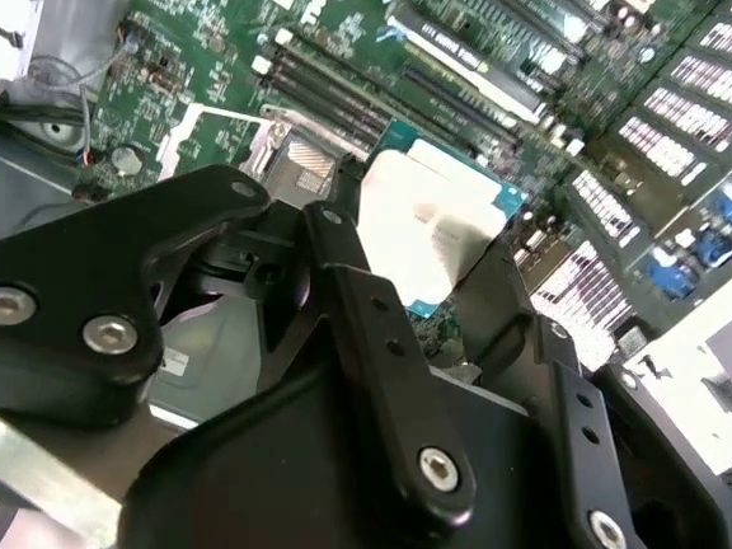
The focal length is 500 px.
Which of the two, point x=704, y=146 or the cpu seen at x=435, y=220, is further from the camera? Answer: point x=704, y=146
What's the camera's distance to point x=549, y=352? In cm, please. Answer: ~10.9 centimeters
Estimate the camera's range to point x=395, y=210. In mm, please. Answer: ~143 millimeters
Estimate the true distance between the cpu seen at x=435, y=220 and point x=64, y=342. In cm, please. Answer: ~10.4 centimeters
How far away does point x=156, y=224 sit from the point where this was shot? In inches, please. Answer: ~3.4 inches
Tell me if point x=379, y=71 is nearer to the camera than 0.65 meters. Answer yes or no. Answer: yes
